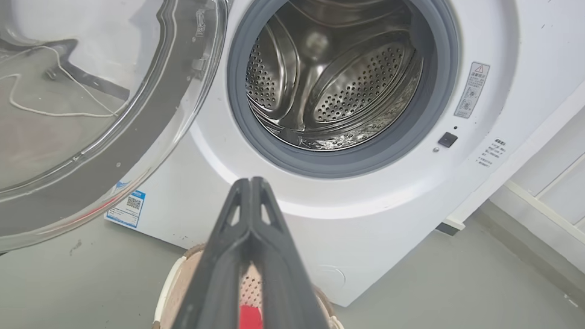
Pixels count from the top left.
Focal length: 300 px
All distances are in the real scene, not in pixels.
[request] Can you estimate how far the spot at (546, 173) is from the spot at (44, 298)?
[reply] 2157 millimeters.
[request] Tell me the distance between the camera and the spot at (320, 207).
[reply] 580 millimeters.
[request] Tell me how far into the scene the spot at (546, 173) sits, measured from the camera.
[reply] 1672 millimeters.
